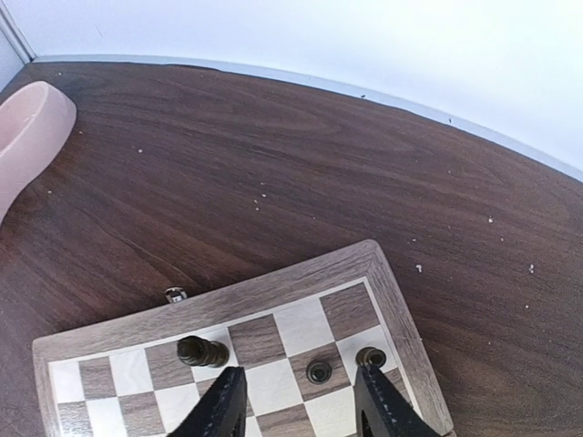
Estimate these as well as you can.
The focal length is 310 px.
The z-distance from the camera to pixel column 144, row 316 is 18.7 centimeters.
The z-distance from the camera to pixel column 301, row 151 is 27.3 centimeters.
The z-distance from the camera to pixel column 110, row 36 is 37.1 centimeters.
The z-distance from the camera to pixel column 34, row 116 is 25.6 centimeters.
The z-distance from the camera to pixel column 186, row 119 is 29.9 centimeters.
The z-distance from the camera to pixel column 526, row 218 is 23.6 centimeters.
